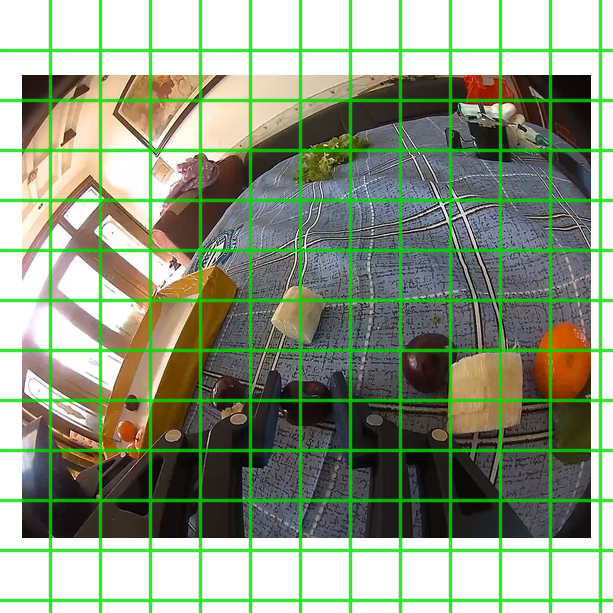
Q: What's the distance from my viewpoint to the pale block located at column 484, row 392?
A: 57 mm
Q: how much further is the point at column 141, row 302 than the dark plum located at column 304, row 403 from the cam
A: 2399 mm
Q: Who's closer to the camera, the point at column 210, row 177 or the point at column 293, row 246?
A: the point at column 293, row 246
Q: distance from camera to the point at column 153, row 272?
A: 2661 mm
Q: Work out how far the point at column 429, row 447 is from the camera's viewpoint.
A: 59 mm
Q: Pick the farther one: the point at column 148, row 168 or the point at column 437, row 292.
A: the point at column 148, row 168
